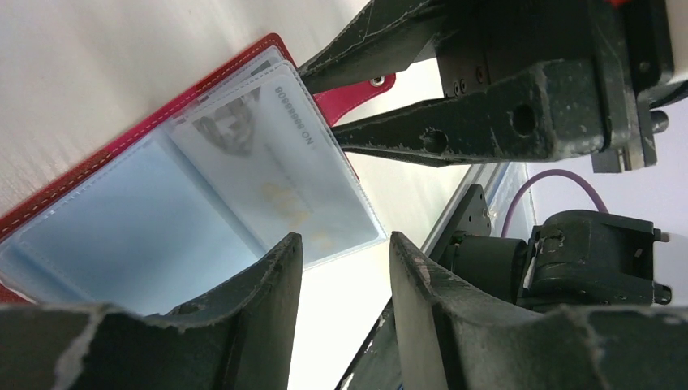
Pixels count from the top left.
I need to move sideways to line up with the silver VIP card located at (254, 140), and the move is thirty-six millimetres to the left.
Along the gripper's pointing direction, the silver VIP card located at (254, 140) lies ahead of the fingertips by twenty-five millimetres.
